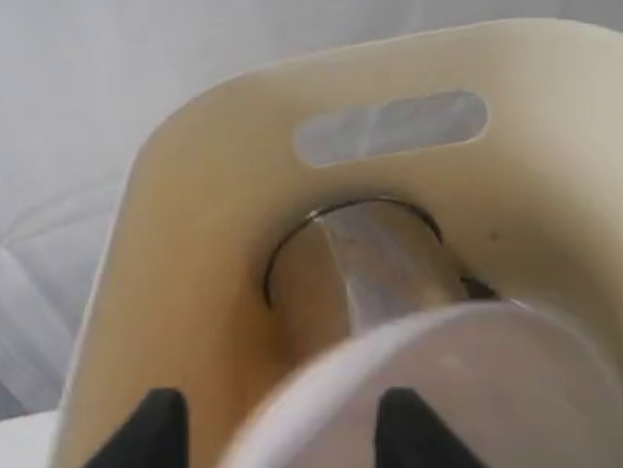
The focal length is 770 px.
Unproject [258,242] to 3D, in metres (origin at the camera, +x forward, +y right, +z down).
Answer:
(0.330, -0.023, 0.004)

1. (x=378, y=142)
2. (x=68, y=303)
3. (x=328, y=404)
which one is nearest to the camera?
(x=328, y=404)

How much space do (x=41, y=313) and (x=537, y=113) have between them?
0.931 ft

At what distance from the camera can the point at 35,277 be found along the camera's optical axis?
1.329 ft

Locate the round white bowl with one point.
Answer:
[553,431]

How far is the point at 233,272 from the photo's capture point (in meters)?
0.32

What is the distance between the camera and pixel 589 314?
33.0 centimetres

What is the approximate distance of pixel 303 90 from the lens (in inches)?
11.46

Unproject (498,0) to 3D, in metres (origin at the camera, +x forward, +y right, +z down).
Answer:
(0.318, 0.075, -0.094)

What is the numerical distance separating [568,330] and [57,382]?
30.4 centimetres

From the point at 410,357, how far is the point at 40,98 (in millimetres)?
220

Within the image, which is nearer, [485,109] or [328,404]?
[328,404]

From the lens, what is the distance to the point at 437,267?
32.8 centimetres

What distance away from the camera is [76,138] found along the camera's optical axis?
34.5 cm

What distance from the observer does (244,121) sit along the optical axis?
0.953ft

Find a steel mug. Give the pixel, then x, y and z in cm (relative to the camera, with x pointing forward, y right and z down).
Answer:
[361, 266], at (31.6, 2.0, 1.3)

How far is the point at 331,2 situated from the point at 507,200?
0.11 meters

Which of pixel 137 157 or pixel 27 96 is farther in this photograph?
pixel 27 96

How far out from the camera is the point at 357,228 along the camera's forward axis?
1.076 ft
